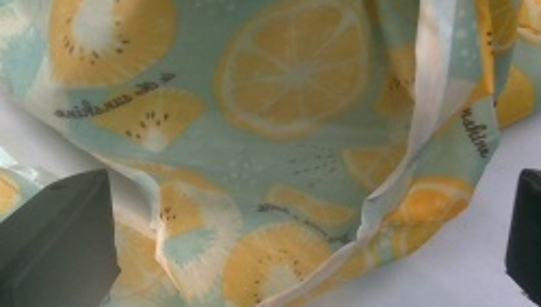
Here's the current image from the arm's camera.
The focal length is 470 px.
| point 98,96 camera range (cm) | 12.0 |
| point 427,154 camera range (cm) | 13.1 |
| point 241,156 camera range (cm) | 14.0 |
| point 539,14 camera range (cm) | 17.3 |
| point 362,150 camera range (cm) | 15.3 |
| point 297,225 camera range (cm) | 17.7 |
